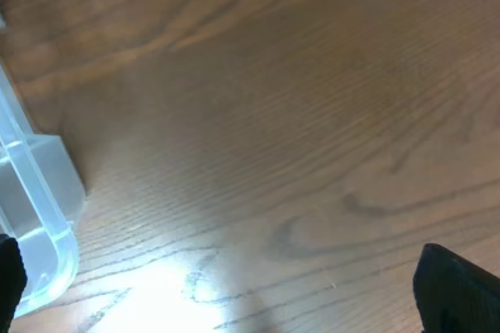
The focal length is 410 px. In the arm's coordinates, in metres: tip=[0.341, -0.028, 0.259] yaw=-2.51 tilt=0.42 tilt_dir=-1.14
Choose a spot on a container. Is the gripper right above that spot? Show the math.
Container: pixel (4, 182)
Where the gripper would land: (186, 159)
Offset right in the picture ≈ -0.152 m
Offset up in the picture ≈ -0.019 m
Picture right, in the arm's axes = (cos(yaw), sin(yaw)) = (cos(-2.51), sin(-2.51)) = (-0.807, -0.590)
Picture up, in the arm's axes = (-sin(yaw), cos(yaw)) = (0.590, -0.807)
Move = offset right * picture right + offset up * picture up = -0.152 * (-0.807, -0.590) + (-0.019) * (0.590, -0.807) = (0.111, 0.105) m
Goal = tip + move = (0.341, -0.028) + (0.111, 0.105) = (0.452, 0.077) m
Distance to move = sqrt(0.111^2 + 0.105^2) = 0.153 m
Lined up (within 0.02 m)? 0.153 >= 0.02, so no
